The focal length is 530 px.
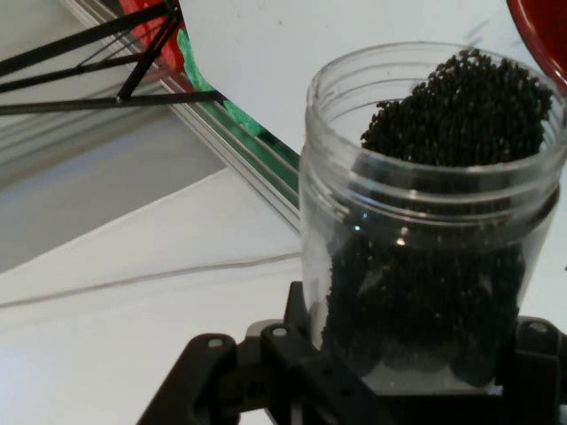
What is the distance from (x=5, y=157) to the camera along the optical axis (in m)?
1.027

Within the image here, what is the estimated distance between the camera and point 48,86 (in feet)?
3.693

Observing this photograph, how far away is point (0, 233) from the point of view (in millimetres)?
879

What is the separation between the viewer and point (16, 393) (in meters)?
0.669

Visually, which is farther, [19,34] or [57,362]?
[19,34]

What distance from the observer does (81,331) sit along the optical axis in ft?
2.406

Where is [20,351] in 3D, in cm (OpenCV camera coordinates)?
(-34.7, 18.5, 71.3)

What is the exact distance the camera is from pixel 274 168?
0.832 meters

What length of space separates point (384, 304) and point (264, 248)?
0.690 m

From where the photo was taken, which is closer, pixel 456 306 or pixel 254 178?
pixel 456 306

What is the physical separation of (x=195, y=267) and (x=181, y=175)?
231 mm

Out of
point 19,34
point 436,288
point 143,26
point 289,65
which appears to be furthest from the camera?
point 19,34

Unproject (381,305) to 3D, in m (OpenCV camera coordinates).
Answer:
(0.024, 0.023, 0.130)

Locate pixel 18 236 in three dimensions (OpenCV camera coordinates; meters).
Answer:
(-0.428, 0.040, 0.872)

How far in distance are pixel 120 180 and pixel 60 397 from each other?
418 millimetres

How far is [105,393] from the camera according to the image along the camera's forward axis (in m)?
0.665

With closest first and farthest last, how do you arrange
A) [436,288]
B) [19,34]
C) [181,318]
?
[436,288], [181,318], [19,34]

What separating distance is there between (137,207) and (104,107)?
0.192m

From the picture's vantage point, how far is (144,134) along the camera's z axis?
1071mm

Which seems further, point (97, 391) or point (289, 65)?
point (97, 391)

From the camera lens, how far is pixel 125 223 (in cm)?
88.3

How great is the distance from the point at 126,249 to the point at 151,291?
0.102 m

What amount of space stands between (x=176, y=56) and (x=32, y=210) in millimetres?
397
